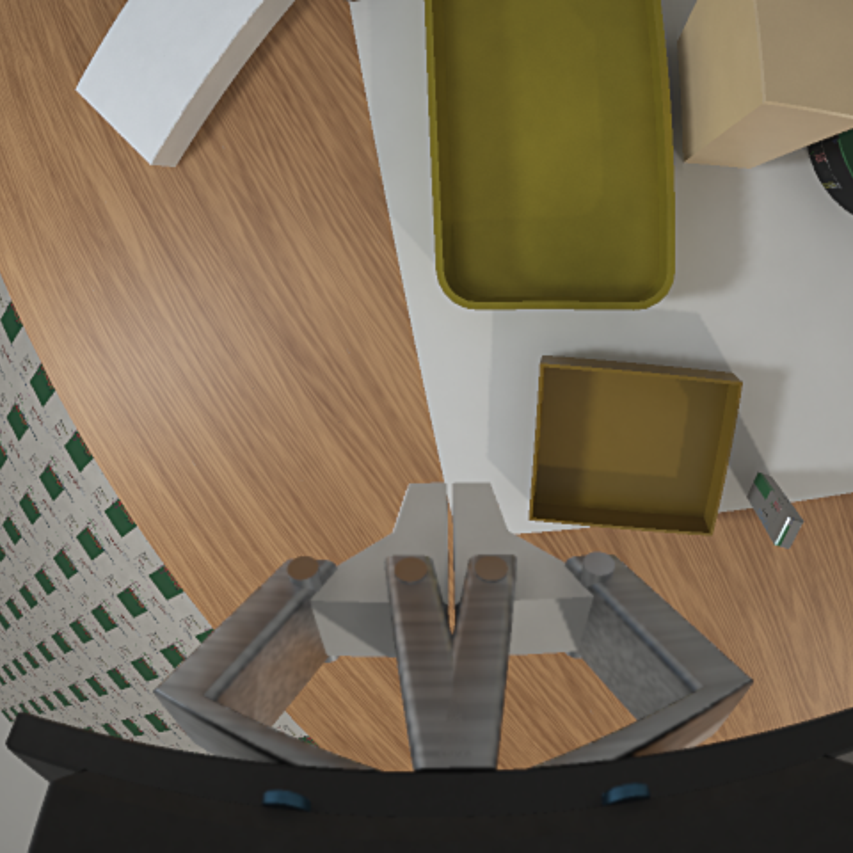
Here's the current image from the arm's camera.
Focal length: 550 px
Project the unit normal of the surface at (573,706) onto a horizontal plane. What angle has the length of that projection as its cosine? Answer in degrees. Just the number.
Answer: 90
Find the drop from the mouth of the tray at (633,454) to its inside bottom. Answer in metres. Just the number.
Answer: 0.019
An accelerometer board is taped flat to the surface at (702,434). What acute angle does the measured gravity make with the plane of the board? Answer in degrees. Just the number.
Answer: 90
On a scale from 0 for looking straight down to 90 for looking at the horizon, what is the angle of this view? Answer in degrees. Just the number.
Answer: 24
